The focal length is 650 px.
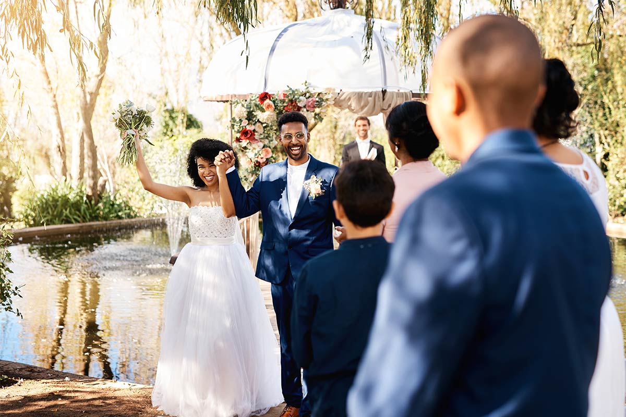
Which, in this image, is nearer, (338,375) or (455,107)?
(455,107)

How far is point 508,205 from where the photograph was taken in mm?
1024

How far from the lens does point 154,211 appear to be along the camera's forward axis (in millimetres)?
20656

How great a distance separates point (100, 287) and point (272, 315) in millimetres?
3956

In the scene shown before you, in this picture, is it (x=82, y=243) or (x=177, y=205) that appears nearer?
(x=82, y=243)

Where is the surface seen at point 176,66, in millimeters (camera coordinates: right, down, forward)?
(-4113, -4254, 19641)

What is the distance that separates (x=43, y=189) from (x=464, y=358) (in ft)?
62.5

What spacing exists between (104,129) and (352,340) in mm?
30602

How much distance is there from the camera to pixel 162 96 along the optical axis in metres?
25.5

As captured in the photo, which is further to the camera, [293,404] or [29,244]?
[29,244]

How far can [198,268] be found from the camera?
4.75 metres

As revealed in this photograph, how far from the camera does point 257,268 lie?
466 cm

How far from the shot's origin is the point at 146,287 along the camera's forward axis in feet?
34.3

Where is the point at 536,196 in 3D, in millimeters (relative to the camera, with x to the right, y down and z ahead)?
(360, -19, 1054)

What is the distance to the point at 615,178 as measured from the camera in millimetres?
16516

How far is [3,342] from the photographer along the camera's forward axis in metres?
7.36

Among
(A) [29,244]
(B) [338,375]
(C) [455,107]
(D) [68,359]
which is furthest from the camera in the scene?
(A) [29,244]

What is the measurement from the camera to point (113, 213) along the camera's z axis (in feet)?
62.4

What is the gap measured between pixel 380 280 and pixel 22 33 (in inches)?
113

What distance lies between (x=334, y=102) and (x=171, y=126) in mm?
14443

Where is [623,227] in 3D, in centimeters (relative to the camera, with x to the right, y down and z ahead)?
(703, 43, 1483)

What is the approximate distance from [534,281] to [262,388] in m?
3.96

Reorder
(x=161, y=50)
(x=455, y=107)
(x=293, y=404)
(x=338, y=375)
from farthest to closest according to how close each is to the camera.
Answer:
(x=161, y=50), (x=293, y=404), (x=338, y=375), (x=455, y=107)
